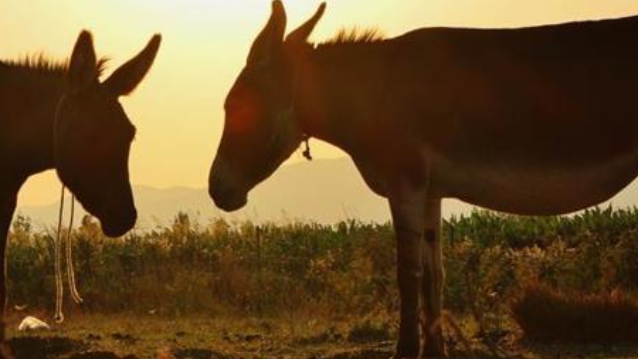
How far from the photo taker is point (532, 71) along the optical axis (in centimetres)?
968

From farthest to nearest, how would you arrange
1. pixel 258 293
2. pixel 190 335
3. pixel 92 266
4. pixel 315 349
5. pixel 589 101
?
pixel 92 266 → pixel 258 293 → pixel 190 335 → pixel 315 349 → pixel 589 101

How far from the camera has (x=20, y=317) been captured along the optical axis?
64.8 feet

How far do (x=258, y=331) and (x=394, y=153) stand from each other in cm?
588

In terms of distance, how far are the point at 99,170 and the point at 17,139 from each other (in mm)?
689

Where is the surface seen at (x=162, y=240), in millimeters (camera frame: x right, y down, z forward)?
(-3068, 1194, 25723)

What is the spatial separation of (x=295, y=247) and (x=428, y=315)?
15.8 meters

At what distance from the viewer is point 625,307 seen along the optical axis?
12502mm

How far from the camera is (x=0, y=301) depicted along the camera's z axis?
34.8 ft

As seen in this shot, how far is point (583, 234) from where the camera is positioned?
24416mm

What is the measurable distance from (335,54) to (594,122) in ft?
7.73

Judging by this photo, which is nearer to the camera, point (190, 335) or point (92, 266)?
point (190, 335)

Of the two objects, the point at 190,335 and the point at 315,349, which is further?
the point at 190,335

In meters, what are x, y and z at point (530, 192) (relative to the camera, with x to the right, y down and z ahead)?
(1.55, 0.09, 9.68)

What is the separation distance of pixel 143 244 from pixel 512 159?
649 inches

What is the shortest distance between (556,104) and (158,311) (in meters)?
11.0

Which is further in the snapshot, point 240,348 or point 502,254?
point 502,254

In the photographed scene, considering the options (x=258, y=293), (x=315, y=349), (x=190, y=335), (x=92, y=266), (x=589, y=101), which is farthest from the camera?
(x=92, y=266)

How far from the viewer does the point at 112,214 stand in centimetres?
1058

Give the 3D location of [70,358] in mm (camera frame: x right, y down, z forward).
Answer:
(-1985, 1425, 10452)

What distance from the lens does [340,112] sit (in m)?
10.5

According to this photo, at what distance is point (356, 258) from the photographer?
846 inches

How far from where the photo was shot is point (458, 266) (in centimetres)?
1993
